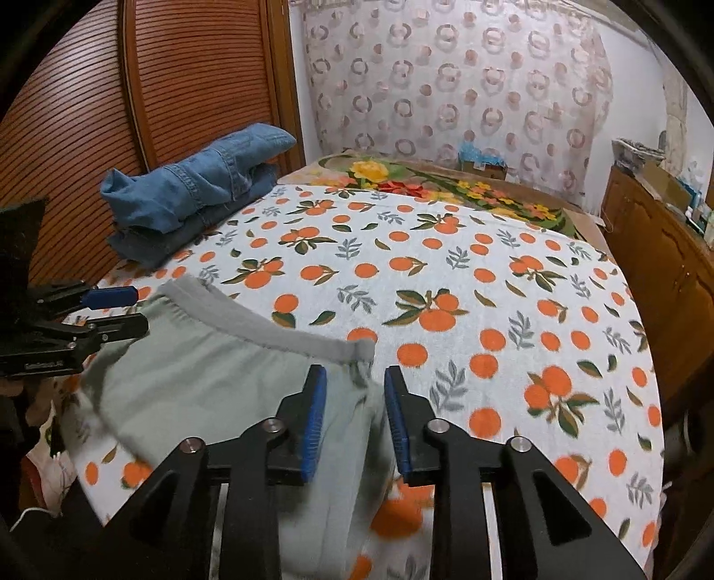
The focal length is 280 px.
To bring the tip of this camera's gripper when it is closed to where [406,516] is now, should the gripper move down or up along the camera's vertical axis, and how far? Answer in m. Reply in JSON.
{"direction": "down", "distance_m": 0.069}

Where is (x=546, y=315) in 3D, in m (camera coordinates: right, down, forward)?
(0.161, 0.009, 0.190)

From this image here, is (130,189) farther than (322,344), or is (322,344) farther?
(130,189)

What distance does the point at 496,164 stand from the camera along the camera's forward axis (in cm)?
143.8

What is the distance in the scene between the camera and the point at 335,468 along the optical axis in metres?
0.113

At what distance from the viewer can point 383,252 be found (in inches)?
10.24

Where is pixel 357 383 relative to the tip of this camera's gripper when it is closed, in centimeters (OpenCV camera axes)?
(0.1, 0.7, 2.1)

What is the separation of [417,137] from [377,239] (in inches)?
72.46

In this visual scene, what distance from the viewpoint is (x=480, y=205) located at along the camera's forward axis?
924mm

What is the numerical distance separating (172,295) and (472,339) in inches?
9.36

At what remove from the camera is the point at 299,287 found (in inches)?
9.15

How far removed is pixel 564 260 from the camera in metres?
0.241

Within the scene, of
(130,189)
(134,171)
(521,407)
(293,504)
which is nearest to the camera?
(293,504)

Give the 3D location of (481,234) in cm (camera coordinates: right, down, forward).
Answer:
(14.1, -7.7, 27.6)

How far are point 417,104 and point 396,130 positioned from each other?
0.869 ft

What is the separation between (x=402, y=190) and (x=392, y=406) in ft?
3.528

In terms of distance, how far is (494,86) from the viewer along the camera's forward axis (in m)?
1.191

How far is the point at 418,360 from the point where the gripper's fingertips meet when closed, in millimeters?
61

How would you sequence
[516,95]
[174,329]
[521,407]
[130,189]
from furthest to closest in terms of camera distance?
[516,95] > [130,189] > [174,329] > [521,407]

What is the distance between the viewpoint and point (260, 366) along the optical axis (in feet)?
0.529

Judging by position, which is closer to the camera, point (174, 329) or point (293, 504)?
point (293, 504)

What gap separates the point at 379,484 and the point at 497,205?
3.594 feet

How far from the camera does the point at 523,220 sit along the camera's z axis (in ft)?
2.780

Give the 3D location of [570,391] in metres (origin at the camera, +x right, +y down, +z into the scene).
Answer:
(0.150, 0.060, 0.141)

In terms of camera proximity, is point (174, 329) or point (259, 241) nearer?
point (174, 329)

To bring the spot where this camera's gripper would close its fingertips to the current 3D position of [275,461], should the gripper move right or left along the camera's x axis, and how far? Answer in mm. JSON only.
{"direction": "left", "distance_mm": 23}

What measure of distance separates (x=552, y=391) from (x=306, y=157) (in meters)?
2.321
